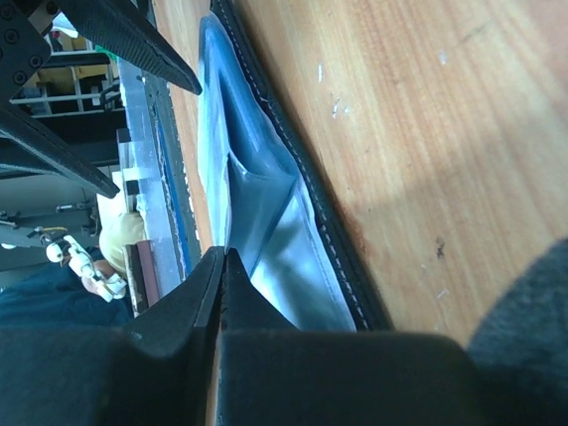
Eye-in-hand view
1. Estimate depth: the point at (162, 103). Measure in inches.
About 14.1 inches.
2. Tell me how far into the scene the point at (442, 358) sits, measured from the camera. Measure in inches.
Close to 1.3 inches.
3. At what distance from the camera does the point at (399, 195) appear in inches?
Roughly 3.3 inches from the viewpoint.
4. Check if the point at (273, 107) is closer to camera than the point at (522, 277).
no
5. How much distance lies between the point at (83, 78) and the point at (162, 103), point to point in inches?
I'd say 206.6 inches.
